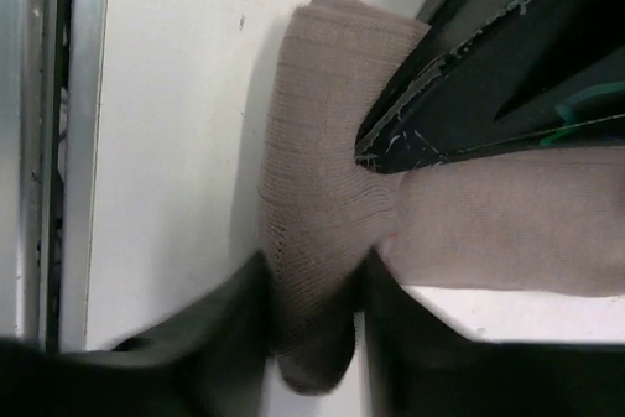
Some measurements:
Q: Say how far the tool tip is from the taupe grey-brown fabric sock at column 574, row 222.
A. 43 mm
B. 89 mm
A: B. 89 mm
